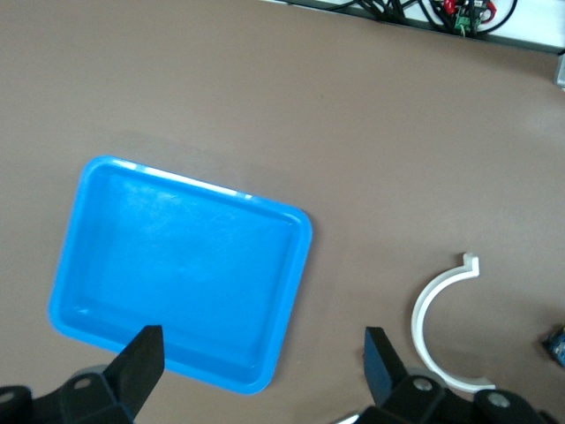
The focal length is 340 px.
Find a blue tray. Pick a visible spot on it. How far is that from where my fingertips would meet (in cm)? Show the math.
Where the fingertips would meet: pixel (263, 345), depth ≈ 16.4 cm
Blue tray: pixel (105, 200), depth ≈ 50.3 cm
Ahead = object depth - fingertip depth = 50.3 - 16.4 = 33.9 cm
Right of the fingertips ≈ -25.5 cm
Down from the fingertips ≈ -8.6 cm
Straight-line distance = √(ahead² + right² + down²) = √(33.9² + (-25.5)² + (-8.6)²) = 43.3 cm
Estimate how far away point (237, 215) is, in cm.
48.9
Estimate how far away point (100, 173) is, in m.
0.48
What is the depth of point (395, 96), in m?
0.47
